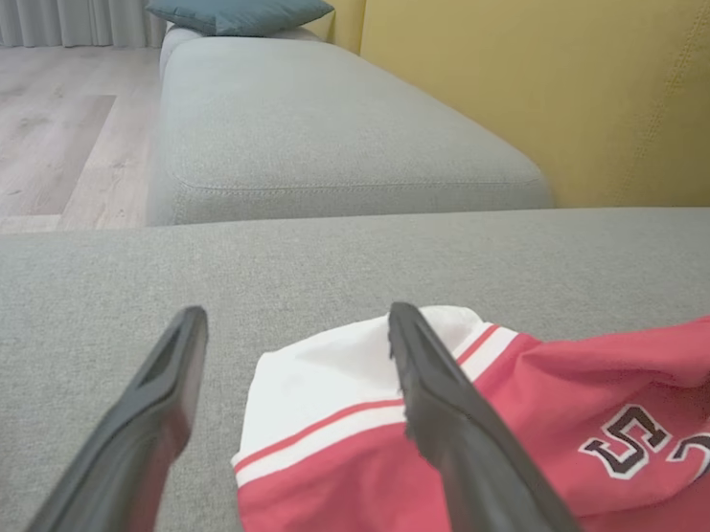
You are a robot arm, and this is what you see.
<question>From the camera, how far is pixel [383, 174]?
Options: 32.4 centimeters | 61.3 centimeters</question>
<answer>61.3 centimeters</answer>
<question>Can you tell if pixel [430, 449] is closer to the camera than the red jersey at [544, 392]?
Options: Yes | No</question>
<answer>Yes</answer>
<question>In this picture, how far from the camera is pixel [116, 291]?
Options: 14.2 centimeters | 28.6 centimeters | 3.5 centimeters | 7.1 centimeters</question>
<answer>28.6 centimeters</answer>
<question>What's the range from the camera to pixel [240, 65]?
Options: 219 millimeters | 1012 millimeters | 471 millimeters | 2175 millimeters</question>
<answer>1012 millimeters</answer>
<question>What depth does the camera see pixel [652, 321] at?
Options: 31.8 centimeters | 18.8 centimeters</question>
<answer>31.8 centimeters</answer>
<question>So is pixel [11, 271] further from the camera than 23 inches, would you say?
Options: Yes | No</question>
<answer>No</answer>
